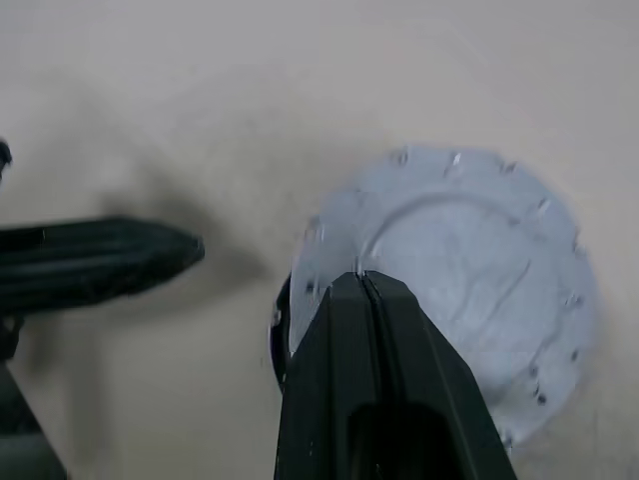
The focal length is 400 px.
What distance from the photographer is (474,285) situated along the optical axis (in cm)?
10.5

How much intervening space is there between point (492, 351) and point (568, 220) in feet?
0.142

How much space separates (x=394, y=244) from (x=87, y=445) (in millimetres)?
148

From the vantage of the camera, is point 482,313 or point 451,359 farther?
point 482,313

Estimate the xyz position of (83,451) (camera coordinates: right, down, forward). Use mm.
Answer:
(-92, 83, 157)

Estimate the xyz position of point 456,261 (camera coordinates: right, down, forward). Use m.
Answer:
(0.038, 0.005, 0.107)

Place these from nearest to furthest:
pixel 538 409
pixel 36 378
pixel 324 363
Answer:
pixel 324 363 → pixel 538 409 → pixel 36 378

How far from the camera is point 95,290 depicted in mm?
133

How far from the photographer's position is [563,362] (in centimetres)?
10.2

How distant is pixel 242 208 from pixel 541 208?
0.140 m

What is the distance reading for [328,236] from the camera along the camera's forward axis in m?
0.112

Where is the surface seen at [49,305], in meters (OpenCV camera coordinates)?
(-0.089, 0.021, 0.132)

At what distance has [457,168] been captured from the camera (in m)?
0.111

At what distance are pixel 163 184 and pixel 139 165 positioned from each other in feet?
0.081

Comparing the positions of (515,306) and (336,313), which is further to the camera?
(515,306)

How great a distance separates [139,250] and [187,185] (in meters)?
0.089

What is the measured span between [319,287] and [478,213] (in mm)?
48

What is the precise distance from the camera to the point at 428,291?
106mm

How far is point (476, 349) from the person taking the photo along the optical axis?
10.2 cm

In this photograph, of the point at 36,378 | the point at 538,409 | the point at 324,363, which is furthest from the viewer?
the point at 36,378

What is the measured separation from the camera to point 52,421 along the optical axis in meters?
0.164

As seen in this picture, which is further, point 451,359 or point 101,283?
point 101,283

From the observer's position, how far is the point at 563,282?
0.106m
